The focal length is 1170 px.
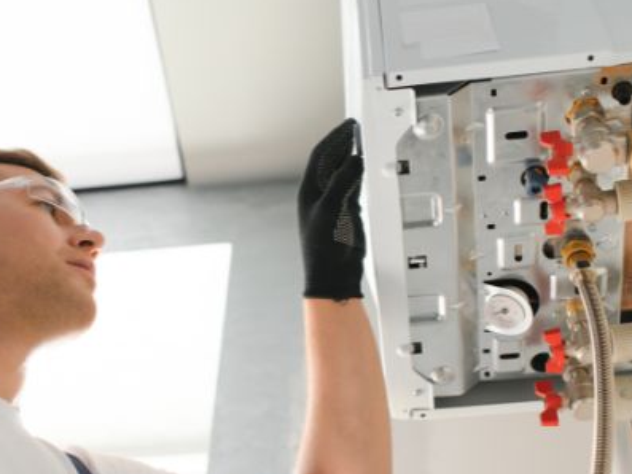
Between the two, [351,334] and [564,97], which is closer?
[564,97]

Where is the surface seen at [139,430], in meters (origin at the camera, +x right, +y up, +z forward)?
(-0.56, -0.61, 3.64)

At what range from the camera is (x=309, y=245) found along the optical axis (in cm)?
155

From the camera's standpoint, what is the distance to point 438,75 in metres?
1.23

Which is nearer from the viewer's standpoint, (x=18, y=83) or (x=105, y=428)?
(x=18, y=83)

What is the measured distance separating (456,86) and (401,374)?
1.22 ft

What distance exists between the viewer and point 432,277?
4.56ft

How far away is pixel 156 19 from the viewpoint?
97.4 inches

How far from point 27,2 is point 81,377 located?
122cm

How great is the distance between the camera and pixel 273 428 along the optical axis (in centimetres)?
221

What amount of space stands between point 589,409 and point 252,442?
0.95 m

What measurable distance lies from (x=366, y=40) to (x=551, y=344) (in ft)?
1.33

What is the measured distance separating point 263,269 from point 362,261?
1.07 meters

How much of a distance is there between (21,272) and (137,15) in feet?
3.69

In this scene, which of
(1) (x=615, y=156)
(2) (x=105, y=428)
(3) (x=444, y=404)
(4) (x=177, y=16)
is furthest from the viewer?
(2) (x=105, y=428)

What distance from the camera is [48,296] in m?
1.54

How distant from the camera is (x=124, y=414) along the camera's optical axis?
139 inches

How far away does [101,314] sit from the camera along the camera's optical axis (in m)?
2.99

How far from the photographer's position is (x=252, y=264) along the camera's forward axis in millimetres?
2648

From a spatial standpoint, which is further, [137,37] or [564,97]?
[137,37]

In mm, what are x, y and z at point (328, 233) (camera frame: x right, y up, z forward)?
(16, 5, 1526)

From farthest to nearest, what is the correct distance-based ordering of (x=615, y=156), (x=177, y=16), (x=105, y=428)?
(x=105, y=428)
(x=177, y=16)
(x=615, y=156)

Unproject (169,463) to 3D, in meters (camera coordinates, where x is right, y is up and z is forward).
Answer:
(-0.44, -0.68, 3.48)
